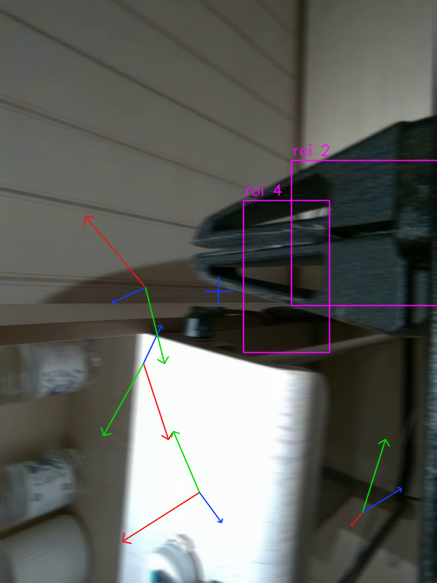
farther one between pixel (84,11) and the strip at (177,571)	pixel (84,11)
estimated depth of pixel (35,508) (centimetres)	47
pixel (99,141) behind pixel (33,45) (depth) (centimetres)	8
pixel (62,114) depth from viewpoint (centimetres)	54
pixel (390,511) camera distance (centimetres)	97
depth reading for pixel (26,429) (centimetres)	52
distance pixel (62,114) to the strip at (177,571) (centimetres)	58
